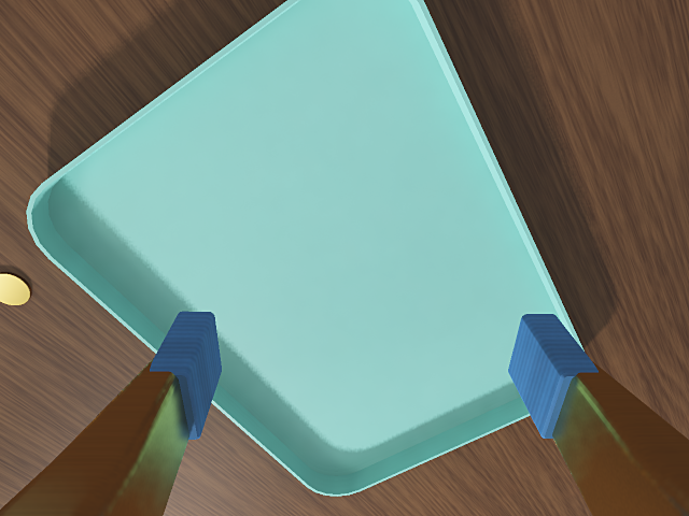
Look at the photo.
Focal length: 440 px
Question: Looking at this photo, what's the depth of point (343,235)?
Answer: 22.7 cm

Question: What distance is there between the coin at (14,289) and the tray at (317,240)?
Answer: 16.1 cm

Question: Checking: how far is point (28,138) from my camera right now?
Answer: 19.7 cm

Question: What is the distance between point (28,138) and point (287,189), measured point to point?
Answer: 11.7 cm

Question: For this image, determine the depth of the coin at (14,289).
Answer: 23.1 cm

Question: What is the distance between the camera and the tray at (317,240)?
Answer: 22.7 cm

